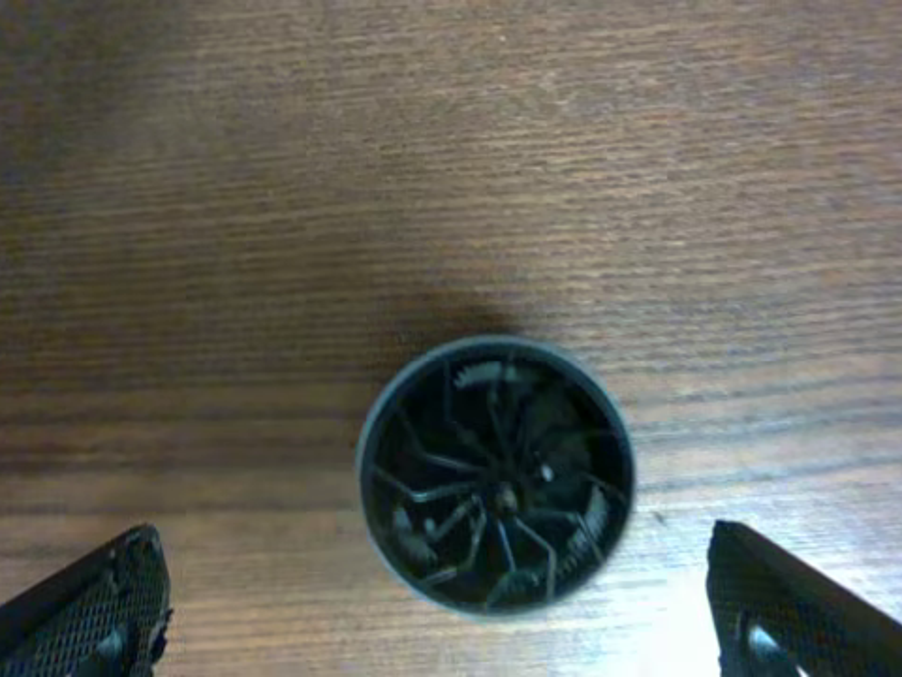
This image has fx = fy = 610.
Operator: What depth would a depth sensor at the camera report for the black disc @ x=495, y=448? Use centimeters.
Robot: 11.3cm.
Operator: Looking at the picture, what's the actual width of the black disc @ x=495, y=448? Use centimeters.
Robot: 5.0cm.
